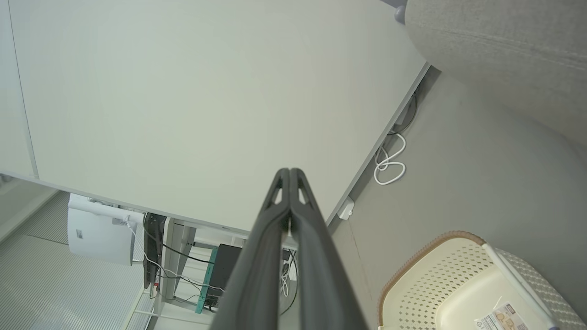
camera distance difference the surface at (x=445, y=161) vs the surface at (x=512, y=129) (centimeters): 14.0
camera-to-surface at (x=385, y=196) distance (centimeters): 79.2
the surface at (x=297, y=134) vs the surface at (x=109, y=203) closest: surface at (x=297, y=134)
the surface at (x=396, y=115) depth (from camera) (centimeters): 74.9
